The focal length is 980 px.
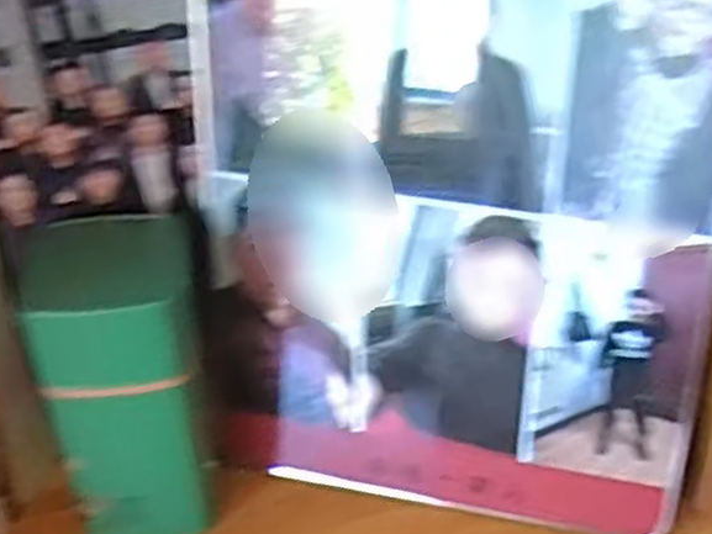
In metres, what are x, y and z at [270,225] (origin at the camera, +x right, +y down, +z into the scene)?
(-0.040, -0.019, 0.486)

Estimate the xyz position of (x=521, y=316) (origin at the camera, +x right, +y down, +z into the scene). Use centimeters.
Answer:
(7.8, 2.4, 45.9)

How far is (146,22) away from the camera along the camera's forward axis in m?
0.468

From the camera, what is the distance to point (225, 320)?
0.512m

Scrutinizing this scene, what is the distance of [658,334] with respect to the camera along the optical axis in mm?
440

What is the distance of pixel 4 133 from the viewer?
47.2 cm

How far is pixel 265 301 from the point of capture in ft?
1.643

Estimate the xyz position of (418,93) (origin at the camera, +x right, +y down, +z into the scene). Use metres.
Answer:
(0.029, -0.076, 0.445)

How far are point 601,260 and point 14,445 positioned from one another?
1.005 feet

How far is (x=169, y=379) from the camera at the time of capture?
45.6 cm

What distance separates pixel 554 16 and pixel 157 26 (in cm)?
18.0

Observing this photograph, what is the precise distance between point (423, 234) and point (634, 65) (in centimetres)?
12.1

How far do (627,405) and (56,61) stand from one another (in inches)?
12.00

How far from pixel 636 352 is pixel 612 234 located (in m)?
0.057

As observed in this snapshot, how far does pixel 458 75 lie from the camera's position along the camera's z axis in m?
0.436

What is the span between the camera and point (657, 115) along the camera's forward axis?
16.14 inches

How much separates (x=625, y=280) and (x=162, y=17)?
0.240m

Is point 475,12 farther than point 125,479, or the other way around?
point 125,479

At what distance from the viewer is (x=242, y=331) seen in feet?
1.680
